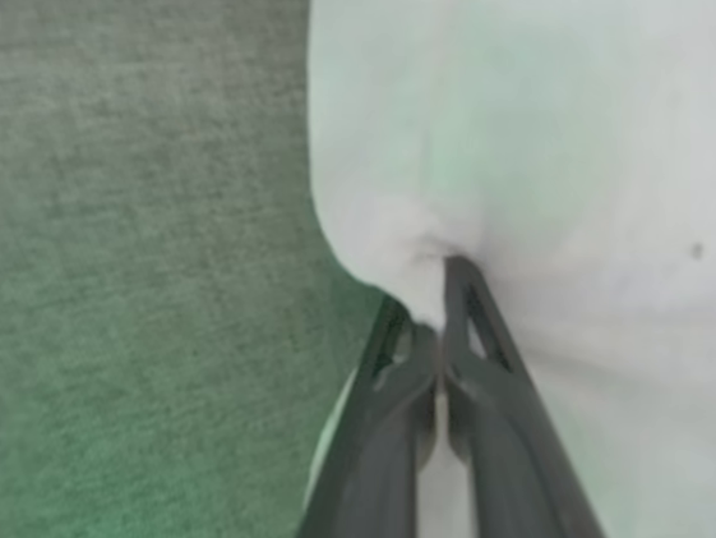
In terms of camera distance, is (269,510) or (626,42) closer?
(626,42)

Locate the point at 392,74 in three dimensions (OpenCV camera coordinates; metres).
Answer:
(0.004, -0.024, 0.074)

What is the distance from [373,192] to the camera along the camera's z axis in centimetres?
7.9

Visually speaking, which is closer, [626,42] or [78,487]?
[626,42]

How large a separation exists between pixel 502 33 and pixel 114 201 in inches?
2.04

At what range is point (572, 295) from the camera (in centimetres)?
8.5

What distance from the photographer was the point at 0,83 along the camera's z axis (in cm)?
7.6

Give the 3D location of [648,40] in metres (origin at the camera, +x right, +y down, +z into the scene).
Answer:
(0.037, -0.029, 0.073)

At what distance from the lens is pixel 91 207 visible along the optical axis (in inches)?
3.16

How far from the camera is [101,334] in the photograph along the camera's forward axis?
3.37 inches

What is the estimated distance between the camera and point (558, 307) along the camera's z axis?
86 mm

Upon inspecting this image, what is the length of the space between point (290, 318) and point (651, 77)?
0.057 m

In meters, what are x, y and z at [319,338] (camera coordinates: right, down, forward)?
(-0.005, 0.009, 0.086)

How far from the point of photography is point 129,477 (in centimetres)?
9.3

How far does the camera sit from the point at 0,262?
8.3 centimetres

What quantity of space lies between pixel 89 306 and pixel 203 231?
17 millimetres

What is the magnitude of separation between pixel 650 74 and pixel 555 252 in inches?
1.04

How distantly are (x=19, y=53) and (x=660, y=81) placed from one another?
78 mm

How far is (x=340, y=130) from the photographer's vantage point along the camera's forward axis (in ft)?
0.251

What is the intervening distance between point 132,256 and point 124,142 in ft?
0.047
